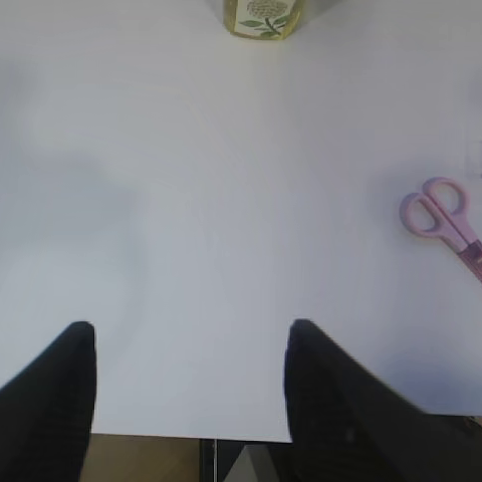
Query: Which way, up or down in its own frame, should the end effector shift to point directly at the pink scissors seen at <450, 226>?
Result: Move the gripper down.
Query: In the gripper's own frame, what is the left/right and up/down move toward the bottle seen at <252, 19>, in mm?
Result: Move 49 mm right and 83 mm up.
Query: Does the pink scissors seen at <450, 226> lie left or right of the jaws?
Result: Should be right.
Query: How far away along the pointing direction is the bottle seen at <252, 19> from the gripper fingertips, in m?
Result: Around 0.302 m forward.
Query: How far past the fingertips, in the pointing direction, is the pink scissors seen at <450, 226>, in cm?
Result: The pink scissors seen at <450, 226>: 25.7 cm.
